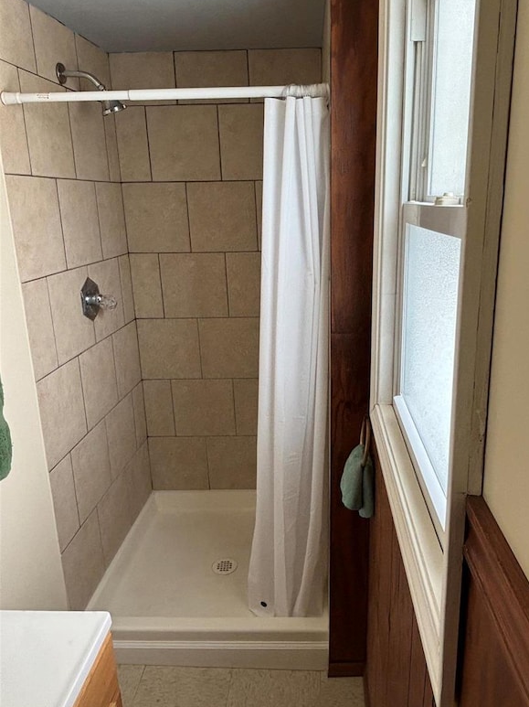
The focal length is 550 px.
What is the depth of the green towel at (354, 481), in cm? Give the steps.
Edges: (359, 443), (359, 516)
True size ≈ 19.7 cm
Size in pixels = 516 - 443 = 73 px
Distance = focal length * true size / size in pixels = 550 * 19.7 / 73 = 148.4 cm
